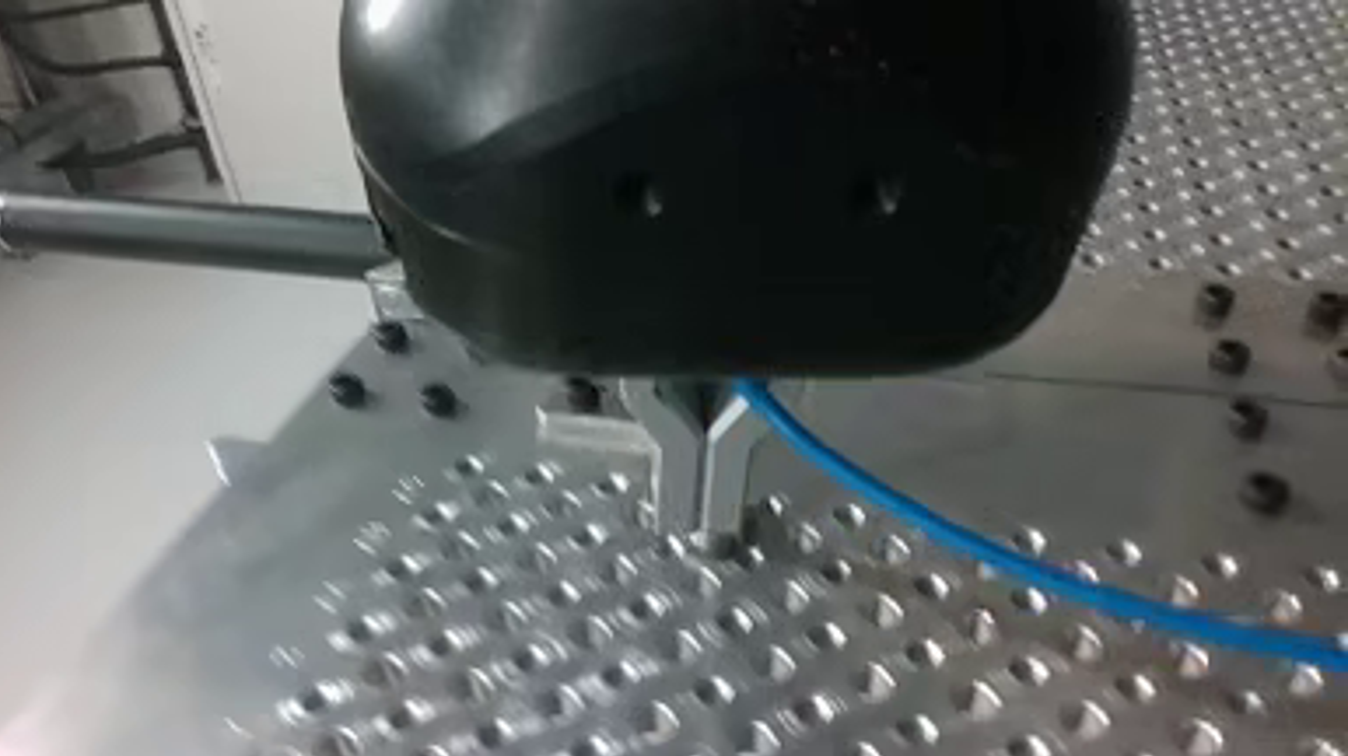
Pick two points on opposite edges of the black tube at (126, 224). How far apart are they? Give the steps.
Real size: about 2.6 cm
Endpoints: (124, 256), (129, 200)
Size in pixels = sqrt((129 - 124)^2 + (256 - 200)^2) = 56 px
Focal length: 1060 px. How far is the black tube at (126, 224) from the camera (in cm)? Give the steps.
Depth = focal length * real size / size in pixels = 1060 * 2.6 / 56 = 49.2 cm
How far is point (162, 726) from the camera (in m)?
0.223
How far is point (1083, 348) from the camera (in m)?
0.307
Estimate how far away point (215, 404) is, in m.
1.578
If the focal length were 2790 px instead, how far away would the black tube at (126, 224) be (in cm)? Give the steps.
Depth = focal length * real size / size in pixels = 2790 * 2.6 / 56 = 129.5 cm
